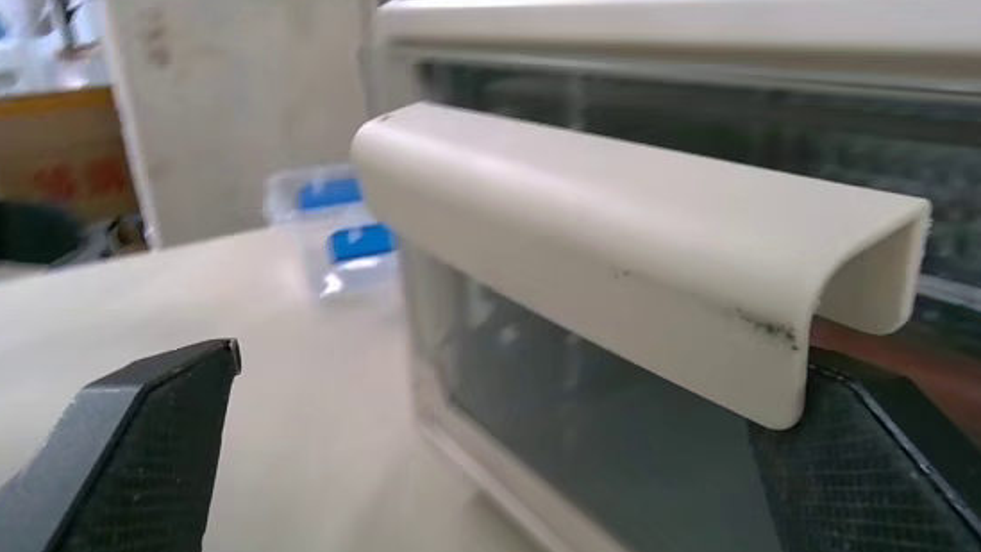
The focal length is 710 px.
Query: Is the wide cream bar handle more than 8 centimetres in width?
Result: No
